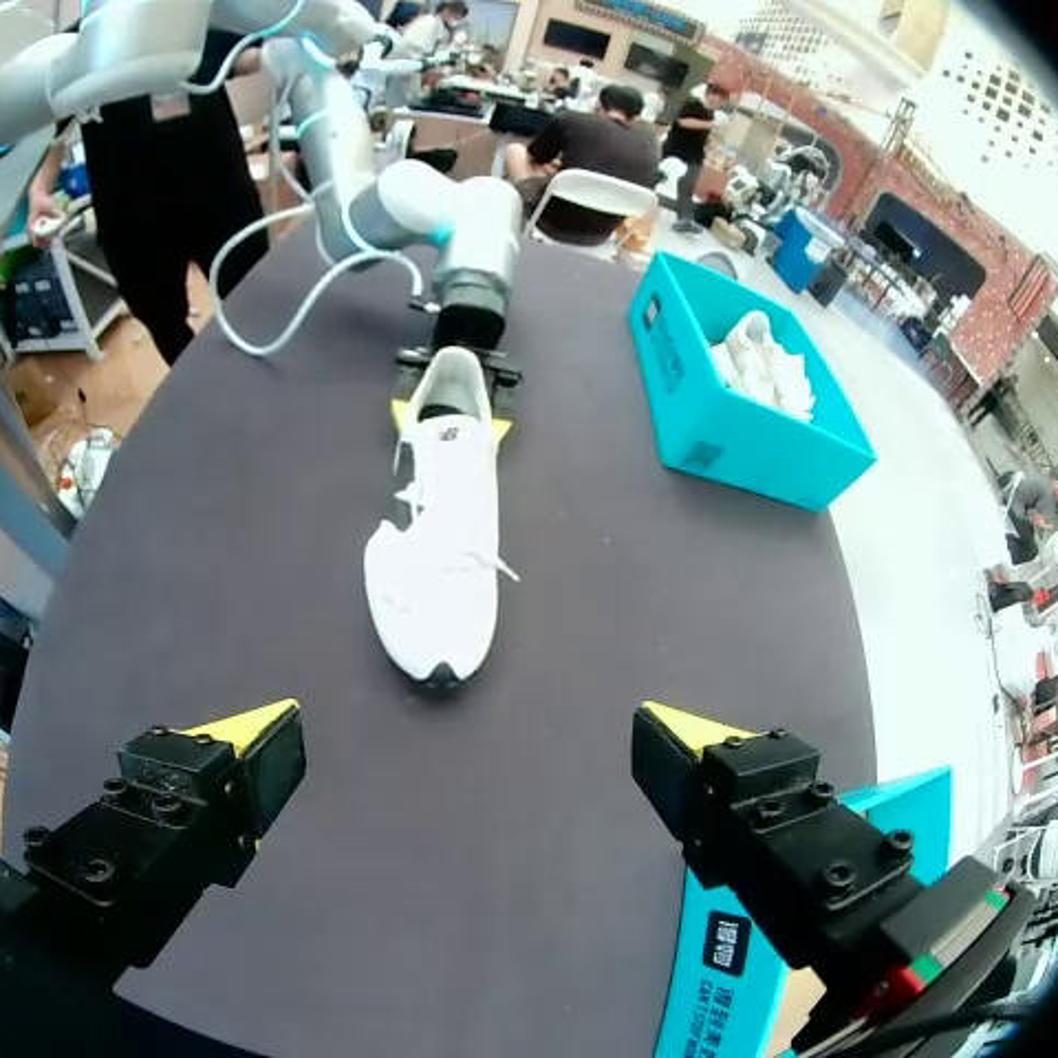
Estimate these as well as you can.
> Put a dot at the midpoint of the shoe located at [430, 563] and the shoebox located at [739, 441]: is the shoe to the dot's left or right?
Left
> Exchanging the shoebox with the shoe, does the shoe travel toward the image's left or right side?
Right
